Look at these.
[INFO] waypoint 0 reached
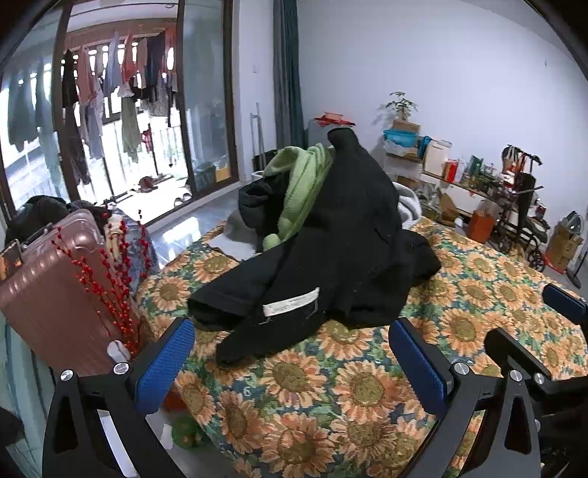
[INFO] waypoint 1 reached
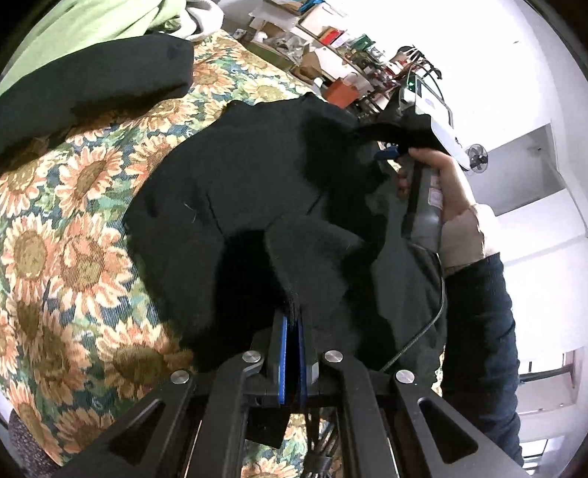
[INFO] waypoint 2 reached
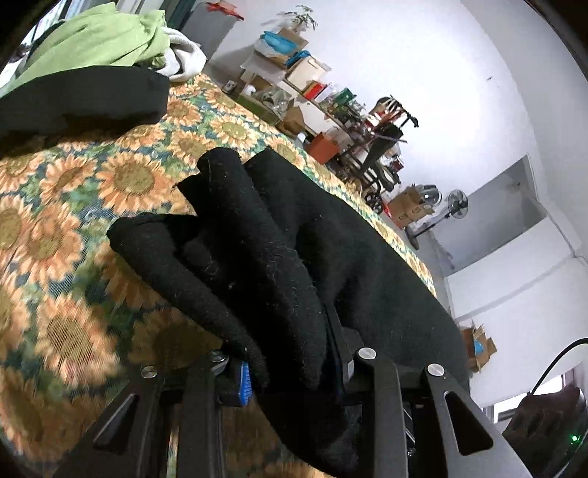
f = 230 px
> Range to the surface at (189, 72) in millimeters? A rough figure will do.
265
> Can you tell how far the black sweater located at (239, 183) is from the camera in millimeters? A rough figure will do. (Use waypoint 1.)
183
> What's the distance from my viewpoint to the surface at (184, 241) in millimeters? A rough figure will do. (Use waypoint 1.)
144
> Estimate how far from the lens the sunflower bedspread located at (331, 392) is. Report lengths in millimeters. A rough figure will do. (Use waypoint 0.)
193
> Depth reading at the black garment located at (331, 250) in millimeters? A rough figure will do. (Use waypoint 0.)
256
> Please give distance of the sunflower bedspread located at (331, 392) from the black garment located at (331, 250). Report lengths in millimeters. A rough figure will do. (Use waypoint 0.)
156
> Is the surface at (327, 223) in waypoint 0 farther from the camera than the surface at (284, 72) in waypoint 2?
no
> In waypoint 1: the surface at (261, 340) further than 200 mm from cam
no
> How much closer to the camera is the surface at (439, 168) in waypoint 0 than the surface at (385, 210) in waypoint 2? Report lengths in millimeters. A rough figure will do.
781
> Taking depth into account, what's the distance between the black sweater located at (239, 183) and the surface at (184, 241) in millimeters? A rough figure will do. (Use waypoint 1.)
68
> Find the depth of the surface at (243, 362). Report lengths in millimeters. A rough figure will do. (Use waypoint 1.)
67
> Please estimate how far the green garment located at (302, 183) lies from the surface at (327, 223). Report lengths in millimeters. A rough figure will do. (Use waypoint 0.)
91
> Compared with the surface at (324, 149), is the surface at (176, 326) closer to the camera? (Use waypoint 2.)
yes
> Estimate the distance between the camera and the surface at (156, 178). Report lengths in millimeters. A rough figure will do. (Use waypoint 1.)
143
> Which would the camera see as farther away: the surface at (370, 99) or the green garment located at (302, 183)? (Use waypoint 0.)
surface at (370, 99)
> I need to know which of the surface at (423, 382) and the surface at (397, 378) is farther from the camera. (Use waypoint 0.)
surface at (397, 378)
